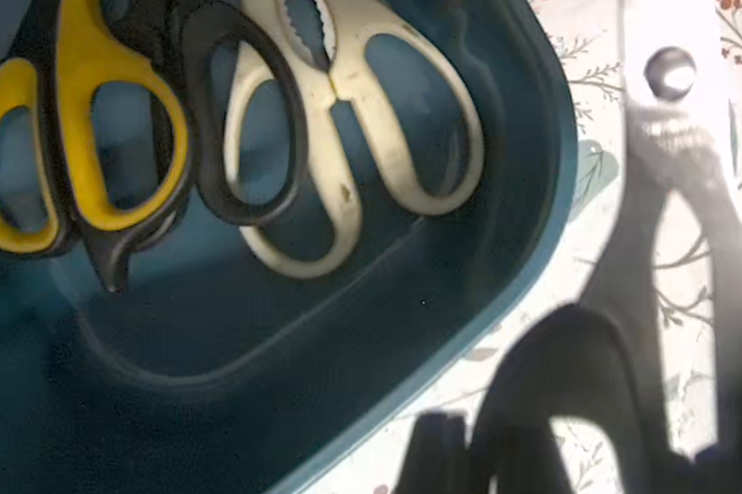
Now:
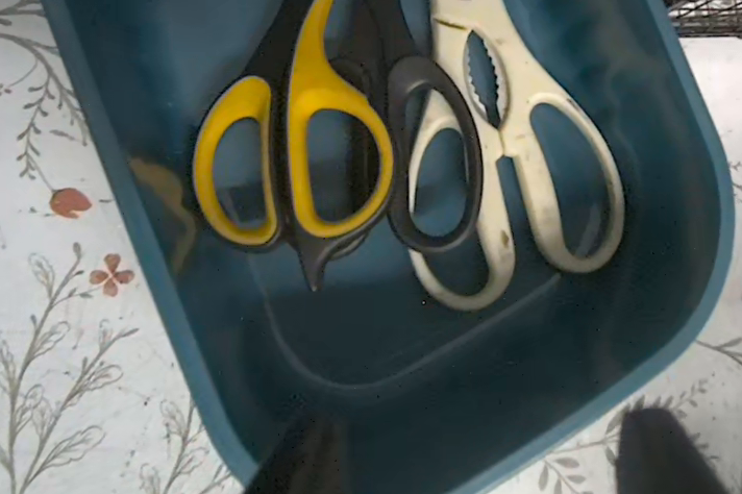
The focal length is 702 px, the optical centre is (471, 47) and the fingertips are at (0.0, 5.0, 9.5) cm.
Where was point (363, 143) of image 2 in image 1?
[158, 114]
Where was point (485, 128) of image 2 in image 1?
[308, 74]
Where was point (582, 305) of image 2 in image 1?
[453, 244]
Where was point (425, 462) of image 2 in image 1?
[290, 440]
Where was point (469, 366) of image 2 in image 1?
[337, 327]
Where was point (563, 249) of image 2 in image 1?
[417, 191]
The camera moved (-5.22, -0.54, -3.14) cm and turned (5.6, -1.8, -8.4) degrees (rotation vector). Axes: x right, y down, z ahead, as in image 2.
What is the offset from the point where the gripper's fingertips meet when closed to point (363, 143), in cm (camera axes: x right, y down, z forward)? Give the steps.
Match in image 1: (158, 114)
Lens distortion: small
Without the rotation = (158, 114) rotated by (-5.6, 1.8, 8.4) degrees = (169, 137)
Disparity in x = 169 - 363 = -194 px
Pixels from centre = 169 - 471 = -302 px
Depth = (focal length × move right - pixels from centre × move ahead) / disparity = (702 × (-5.22) - (-302) × (-3.14)) / (-194) = (-3664.44 - 948.28) / (-194) = -4612.72 / (-194) = 23.8 cm
Right of the camera ≈ -3.7 cm
Down from the camera ≈ 3.1 cm
From the fingertips = (right, down, depth) - fingertips = (-3.7, 3.1, 23.8) - (0.0, 5.0, 9.5) = (-3.7, -1.9, 14.3) cm
Between the fingers? no
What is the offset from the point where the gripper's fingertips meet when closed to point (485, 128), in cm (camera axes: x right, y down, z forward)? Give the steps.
Match in image 1: (308, 74)
Lens distortion: small
Without the rotation = (308, 74) rotated by (-5.6, 1.8, 8.4) degrees = (323, 120)
Disparity in x = 323 - 485 = -162 px
Pixels from centre = 323 - 471 = -148 px
Depth = (focal length × move right - pixels from centre × move ahead) / disparity = (702 × (-5.22) - (-148) × (-3.14)) / (-162) = (-3664.44 - 464.72) / (-162) = -4129.16 / (-162) = 25.5 cm
Right of the camera ≈ 0.5 cm
Down from the camera ≈ 2.7 cm
From the fingertips = (right, down, depth) - fingertips = (0.5, 2.7, 25.5) - (0.0, 5.0, 9.5) = (0.5, -2.3, 16.0) cm
Between the fingers? no
